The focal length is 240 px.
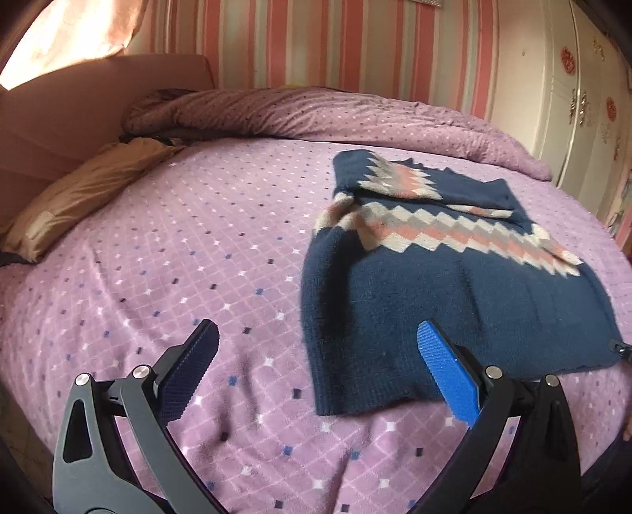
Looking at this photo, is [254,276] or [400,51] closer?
[254,276]

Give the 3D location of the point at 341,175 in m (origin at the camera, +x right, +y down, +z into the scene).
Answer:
(0.049, -0.147, 0.447)

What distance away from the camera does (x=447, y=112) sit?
35.32 inches

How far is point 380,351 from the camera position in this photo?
0.618ft

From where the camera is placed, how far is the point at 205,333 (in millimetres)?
94

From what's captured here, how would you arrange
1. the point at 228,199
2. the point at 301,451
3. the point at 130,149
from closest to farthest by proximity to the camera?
1. the point at 301,451
2. the point at 228,199
3. the point at 130,149

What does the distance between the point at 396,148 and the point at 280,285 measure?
743 millimetres

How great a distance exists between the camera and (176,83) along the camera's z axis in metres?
1.011

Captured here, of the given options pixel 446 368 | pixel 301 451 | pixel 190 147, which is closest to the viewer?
pixel 446 368

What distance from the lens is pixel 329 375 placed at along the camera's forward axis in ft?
0.535

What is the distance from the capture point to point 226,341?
195 millimetres

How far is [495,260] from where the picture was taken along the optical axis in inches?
10.47

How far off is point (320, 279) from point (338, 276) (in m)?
0.023

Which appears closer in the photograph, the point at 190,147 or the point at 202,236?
the point at 202,236

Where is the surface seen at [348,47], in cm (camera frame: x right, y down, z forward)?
(22.3, -143.4, 124.2)

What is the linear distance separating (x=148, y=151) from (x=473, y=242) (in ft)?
3.024

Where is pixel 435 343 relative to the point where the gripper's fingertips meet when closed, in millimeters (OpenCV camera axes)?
(50, 3, -41)

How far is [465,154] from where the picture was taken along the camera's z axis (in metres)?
0.789

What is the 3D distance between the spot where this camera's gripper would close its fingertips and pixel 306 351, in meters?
0.064

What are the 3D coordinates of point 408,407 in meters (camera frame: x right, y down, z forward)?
(0.074, 0.124, 0.157)

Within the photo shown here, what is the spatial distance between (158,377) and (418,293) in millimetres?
223

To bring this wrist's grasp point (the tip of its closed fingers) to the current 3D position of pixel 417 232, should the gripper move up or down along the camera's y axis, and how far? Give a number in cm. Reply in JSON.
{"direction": "up", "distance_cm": 6.5}

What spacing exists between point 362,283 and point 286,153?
55.1cm

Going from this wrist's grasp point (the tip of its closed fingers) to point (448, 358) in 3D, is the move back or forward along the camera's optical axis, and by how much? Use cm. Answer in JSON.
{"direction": "back", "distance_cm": 5.4}

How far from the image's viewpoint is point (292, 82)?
56.83 inches

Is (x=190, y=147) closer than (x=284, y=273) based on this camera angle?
No

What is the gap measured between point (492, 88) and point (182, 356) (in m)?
2.285
